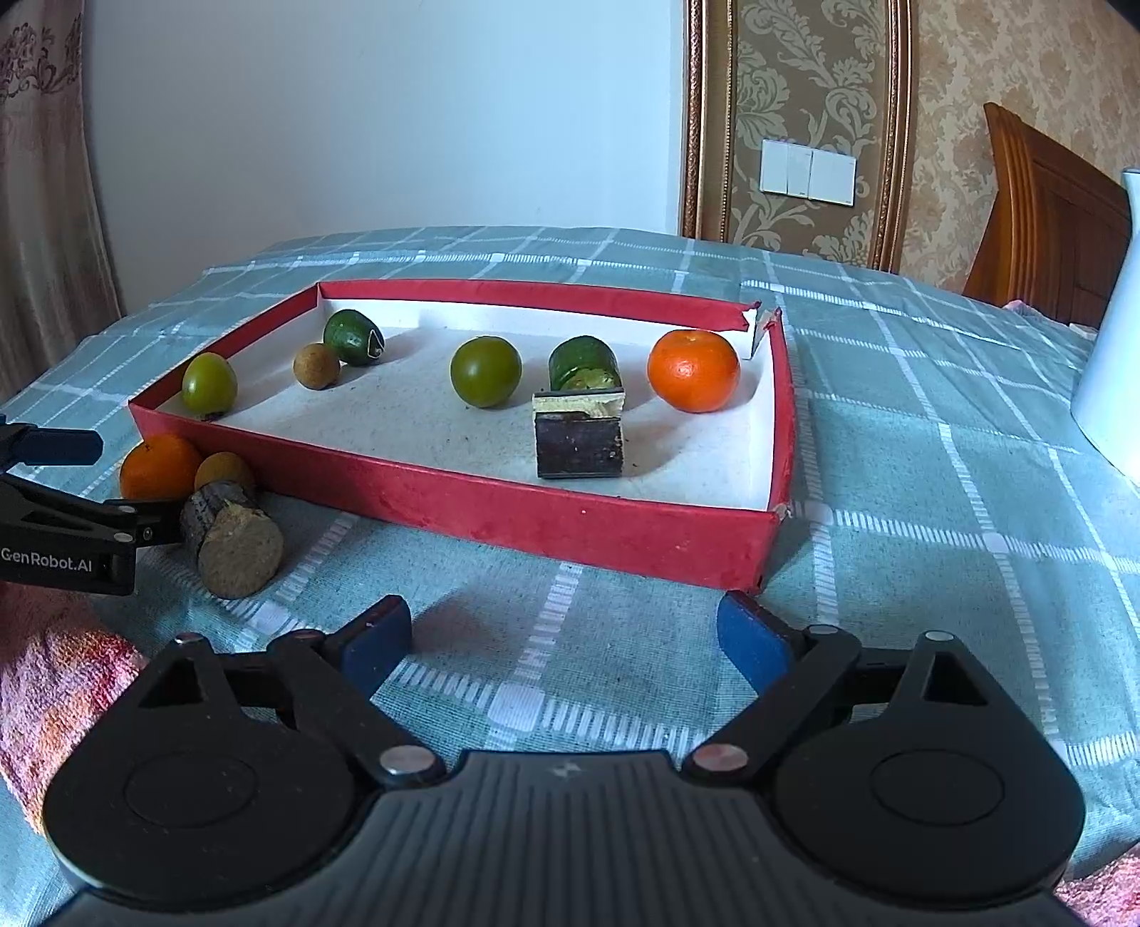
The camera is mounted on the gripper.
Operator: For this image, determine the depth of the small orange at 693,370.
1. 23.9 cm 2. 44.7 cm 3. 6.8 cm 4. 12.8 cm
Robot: 1.
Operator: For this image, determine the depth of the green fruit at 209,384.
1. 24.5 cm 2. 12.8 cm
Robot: 1.
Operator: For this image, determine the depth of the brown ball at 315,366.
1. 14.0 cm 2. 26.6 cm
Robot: 2.
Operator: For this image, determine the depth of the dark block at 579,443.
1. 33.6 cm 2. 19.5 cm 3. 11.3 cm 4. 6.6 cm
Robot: 2.
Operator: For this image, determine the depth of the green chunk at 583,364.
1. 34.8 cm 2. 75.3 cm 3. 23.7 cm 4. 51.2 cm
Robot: 3.
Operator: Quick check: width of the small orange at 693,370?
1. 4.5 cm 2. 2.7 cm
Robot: 1.
